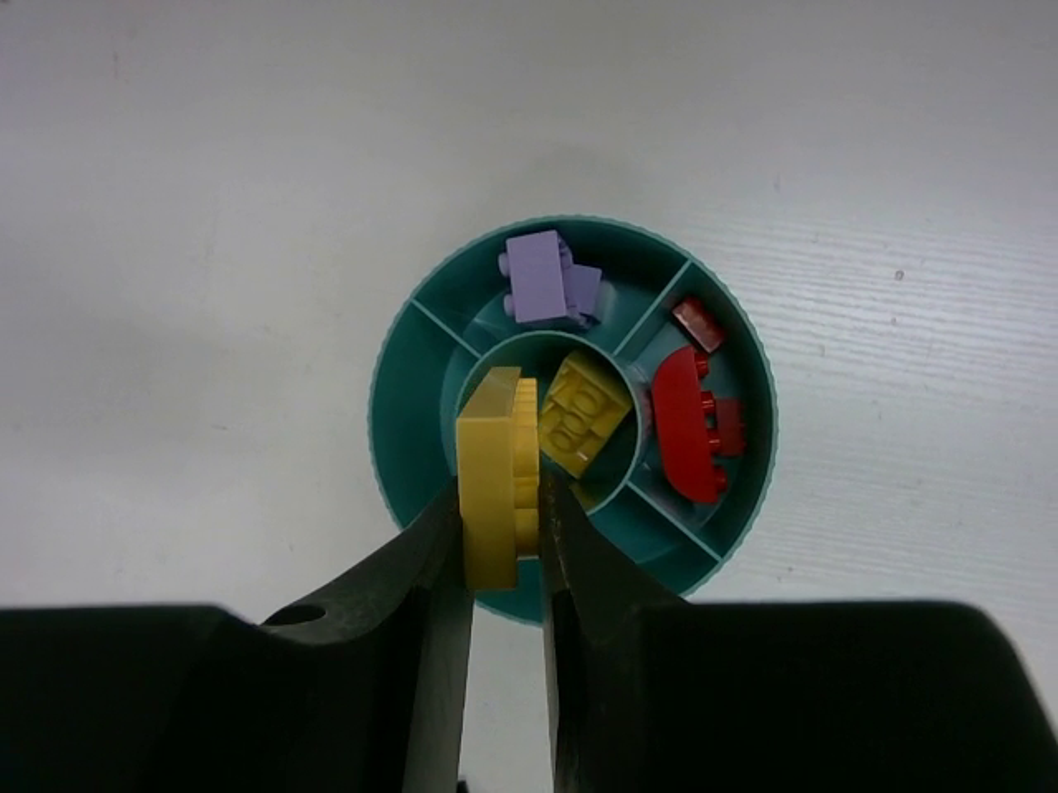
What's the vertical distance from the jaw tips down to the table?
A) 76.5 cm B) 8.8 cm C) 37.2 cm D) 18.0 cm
D
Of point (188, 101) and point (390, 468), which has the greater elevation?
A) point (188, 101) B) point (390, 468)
B
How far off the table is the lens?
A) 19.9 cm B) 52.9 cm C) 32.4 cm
C
